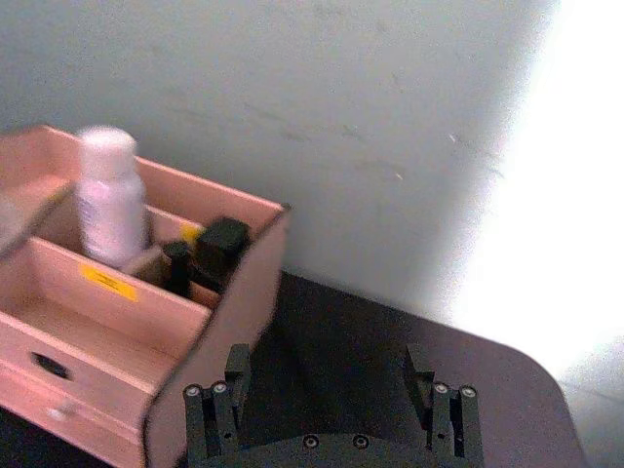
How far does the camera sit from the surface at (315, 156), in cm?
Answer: 41.2 cm
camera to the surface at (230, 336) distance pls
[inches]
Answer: 11.5 in
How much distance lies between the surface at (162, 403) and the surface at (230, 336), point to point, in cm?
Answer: 8.3 cm
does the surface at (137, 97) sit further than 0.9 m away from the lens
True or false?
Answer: False
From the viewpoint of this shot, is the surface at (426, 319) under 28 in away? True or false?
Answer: True
